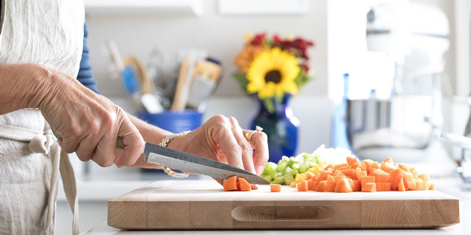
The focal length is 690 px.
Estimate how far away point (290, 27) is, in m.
1.913
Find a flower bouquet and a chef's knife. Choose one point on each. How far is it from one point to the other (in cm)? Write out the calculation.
Flower bouquet: at (272, 67), depth ≈ 173.7 cm
Chef's knife: at (190, 162), depth ≈ 97.8 cm
Gap in the image plane ≈ 24.5 cm
Depth gap = 173.7 - 97.8 = 75.9 cm
Distance = √(gap in the image plane² + depth gap²) = √(24.5² + 75.9²) = 79.8 cm
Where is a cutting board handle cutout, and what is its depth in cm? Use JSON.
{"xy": [282, 213], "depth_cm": 91.0}
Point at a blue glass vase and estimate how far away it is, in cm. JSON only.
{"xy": [279, 129], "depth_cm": 176.8}
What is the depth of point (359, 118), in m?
1.590
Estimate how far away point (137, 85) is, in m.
1.823
